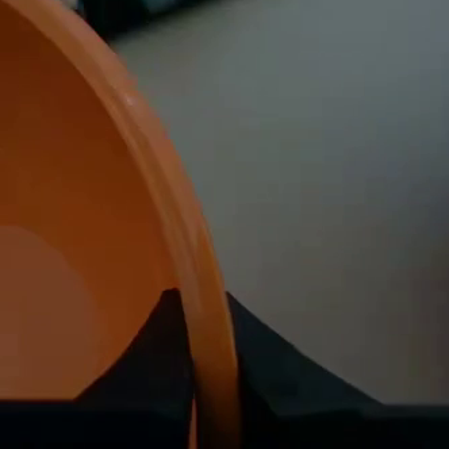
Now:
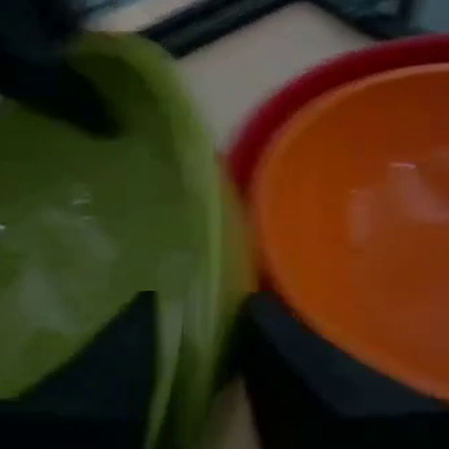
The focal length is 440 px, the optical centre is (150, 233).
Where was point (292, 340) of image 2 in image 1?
on the gripper
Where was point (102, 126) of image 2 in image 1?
moved
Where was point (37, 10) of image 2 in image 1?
out of view
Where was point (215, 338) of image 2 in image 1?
moved
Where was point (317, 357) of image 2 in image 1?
on the gripper
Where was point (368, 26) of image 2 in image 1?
out of view
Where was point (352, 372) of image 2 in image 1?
on the gripper
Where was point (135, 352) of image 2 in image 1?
on the gripper
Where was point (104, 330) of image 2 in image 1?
on the gripper
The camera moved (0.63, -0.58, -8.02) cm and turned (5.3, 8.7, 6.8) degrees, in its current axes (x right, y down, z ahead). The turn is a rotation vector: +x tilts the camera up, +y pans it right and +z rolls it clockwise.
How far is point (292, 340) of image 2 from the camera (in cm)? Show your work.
In image 1: it moves with the camera, so can't triangulate
Depth ≈ 7.8 cm
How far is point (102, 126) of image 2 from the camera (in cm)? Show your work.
In image 1: it moved, so can't triangulate
Depth ≈ 17.9 cm
